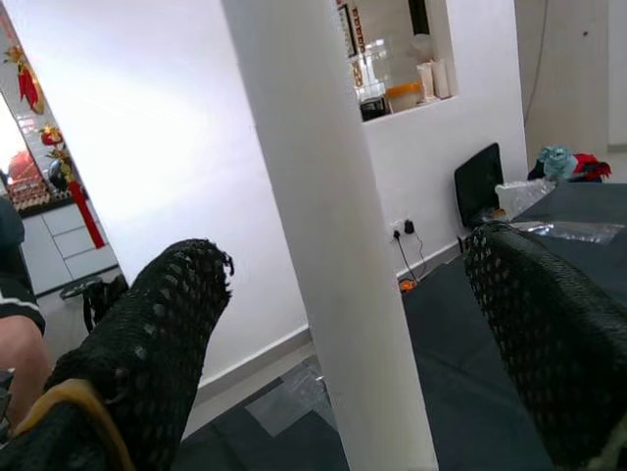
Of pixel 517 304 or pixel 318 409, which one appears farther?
pixel 318 409

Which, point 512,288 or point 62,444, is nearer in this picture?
point 62,444

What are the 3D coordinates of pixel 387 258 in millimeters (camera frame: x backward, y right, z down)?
(-100, 18, 7)

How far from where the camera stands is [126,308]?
67 millimetres

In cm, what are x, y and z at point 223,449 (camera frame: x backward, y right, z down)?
(-35.8, -8.3, 19.8)

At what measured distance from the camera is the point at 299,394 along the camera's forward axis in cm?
39.6

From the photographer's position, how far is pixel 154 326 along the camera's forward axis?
0.214 ft

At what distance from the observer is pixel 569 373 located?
61 mm

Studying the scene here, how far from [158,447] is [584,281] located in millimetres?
78

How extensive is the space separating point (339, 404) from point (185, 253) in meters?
0.06

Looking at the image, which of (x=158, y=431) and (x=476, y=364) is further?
(x=476, y=364)

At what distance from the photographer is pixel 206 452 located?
1.183 ft

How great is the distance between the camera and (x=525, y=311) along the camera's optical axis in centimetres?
7.2

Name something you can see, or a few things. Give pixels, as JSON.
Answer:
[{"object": "leg", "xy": [323, 246]}]

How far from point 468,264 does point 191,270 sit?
6.6cm

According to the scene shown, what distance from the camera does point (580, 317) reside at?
6.2 cm

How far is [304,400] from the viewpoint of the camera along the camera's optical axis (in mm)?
386
